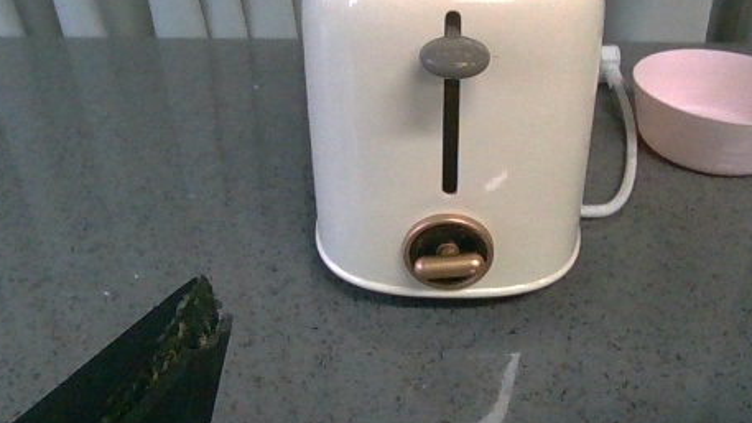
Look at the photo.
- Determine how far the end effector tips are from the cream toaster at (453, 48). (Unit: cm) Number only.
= 13.7
